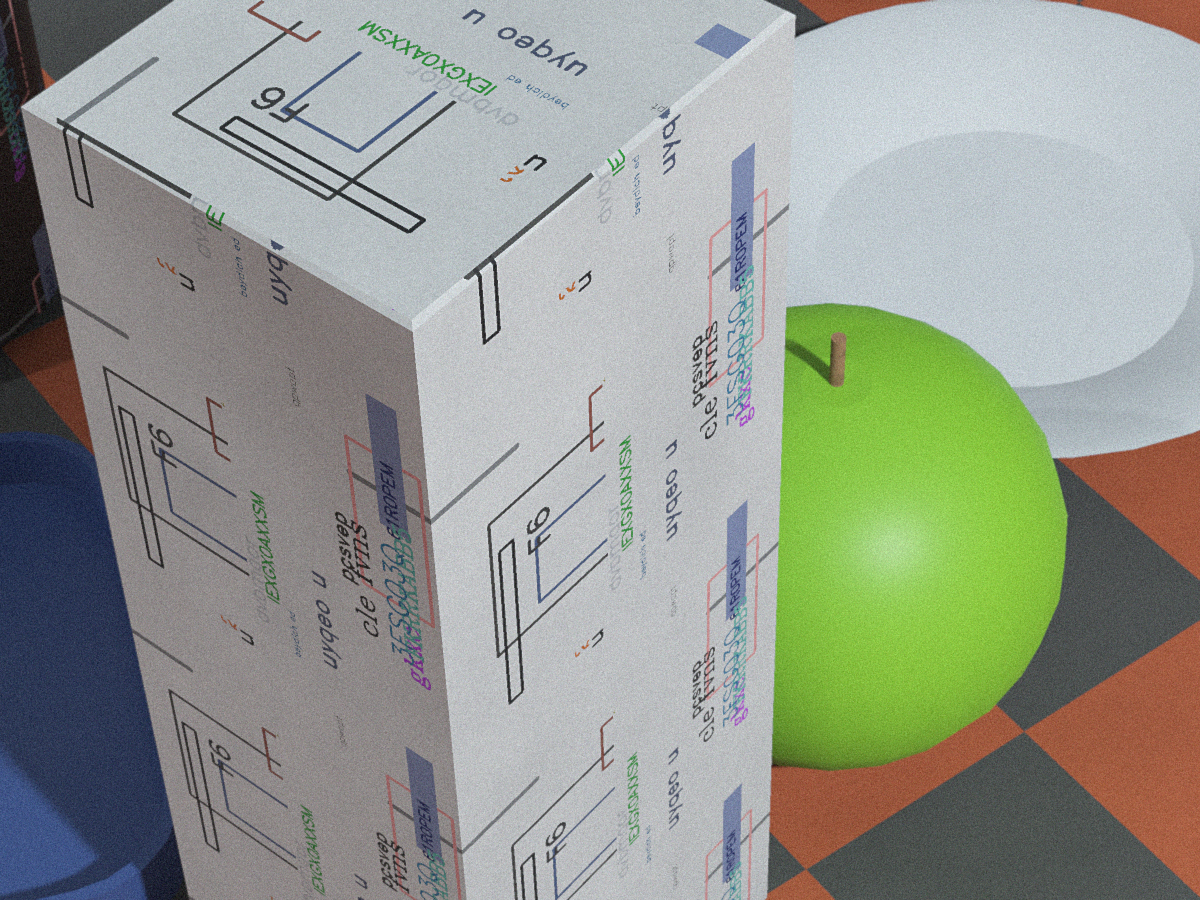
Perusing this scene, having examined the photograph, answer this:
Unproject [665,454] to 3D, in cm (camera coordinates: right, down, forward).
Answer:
(0.9, 0.1, 39.6)

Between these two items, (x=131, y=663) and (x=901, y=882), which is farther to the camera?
(x=131, y=663)

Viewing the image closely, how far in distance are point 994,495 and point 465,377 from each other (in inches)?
6.32

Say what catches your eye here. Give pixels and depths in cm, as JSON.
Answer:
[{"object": "plate", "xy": [1013, 200], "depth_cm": 62.3}]

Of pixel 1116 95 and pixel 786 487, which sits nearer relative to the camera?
pixel 786 487

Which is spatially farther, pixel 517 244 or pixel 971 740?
pixel 971 740

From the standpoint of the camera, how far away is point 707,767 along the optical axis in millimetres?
458

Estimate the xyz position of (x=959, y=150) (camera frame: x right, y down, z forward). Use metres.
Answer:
(0.077, -0.064, 0.635)

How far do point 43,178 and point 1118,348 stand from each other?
0.28 metres

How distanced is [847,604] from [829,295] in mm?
142

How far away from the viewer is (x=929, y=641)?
47.9cm

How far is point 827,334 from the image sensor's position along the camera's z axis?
0.50 m

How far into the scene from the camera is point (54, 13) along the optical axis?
0.68 meters

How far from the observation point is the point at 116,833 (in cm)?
51.6

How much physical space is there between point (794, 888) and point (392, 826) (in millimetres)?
117

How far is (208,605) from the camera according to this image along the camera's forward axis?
40.9cm

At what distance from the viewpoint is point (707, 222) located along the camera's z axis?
37.5cm

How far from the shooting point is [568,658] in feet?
1.32
